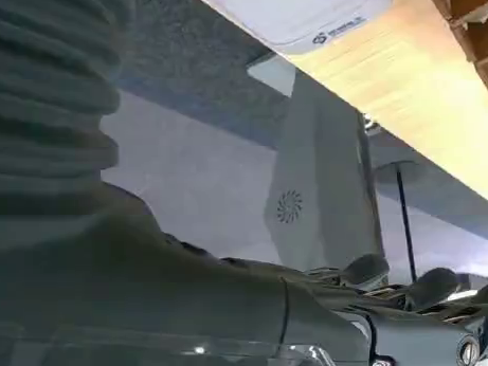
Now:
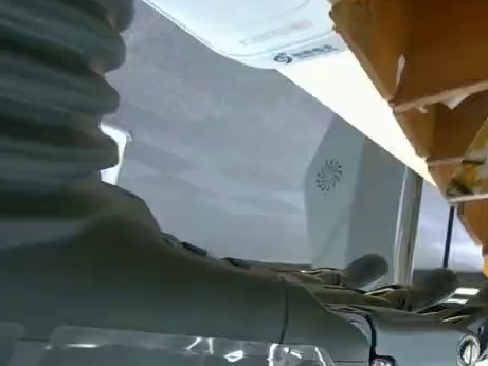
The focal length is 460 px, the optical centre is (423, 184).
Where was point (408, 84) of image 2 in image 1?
[456, 8]
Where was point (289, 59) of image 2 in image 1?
[324, 39]
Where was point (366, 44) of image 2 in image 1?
out of view
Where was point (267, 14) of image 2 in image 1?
out of view
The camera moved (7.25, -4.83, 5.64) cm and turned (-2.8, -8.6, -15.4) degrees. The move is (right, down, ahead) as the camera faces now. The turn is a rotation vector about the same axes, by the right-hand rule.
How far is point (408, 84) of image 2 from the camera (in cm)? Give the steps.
In image 1: (456, 8)
Lens distortion: small
Corrected for the turn = (456, 8) rotated by (2.8, 8.6, 15.4) degrees = (579, 2)
Shift in x = 579 - 408 = 171 px
Pixels from centre = 579 - 423 = 156 px
Depth = (focal length * move right - pixels from centre * move ahead) / shift = (460 * 7.25 - 156 * 5.64) / 171 = (3335 - 879.84) / 171 = 2455.16 / 171 = 14.4 cm
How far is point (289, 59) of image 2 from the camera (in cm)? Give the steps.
In image 1: (324, 39)
Lens distortion: small
Corrected for the turn = (324, 39) rotated by (2.8, 8.6, 15.4) degrees = (437, 4)
Shift in x = 437 - 289 = 148 px
Pixels from centre = 437 - 423 = 14 px
Depth = (focal length * move right - pixels from centre * move ahead) / shift = (460 * 7.25 - 14 * 5.64) / 148 = (3335 - 78.96) / 148 = 3256.04 / 148 = 22.0 cm
